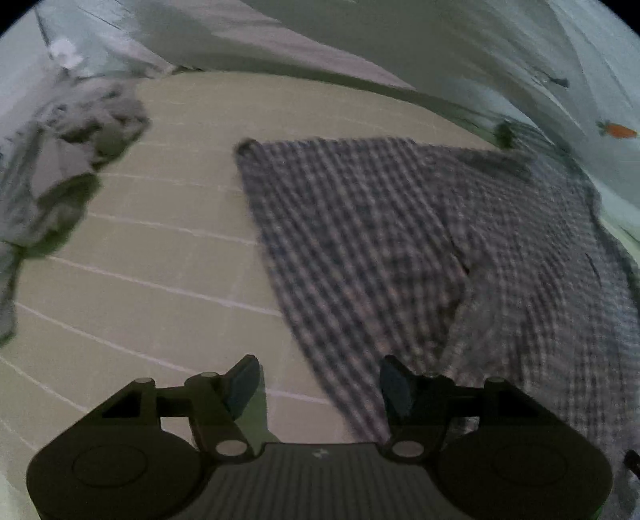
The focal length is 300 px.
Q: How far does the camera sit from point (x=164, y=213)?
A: 0.199 metres
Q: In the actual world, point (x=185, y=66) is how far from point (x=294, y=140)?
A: 0.260 metres
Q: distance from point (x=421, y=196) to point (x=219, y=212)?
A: 0.156 metres
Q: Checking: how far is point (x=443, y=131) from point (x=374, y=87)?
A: 0.105 metres
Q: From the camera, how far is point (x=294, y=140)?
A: 0.255 metres
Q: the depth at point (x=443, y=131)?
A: 0.308 metres
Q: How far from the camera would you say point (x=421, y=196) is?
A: 0.217 metres
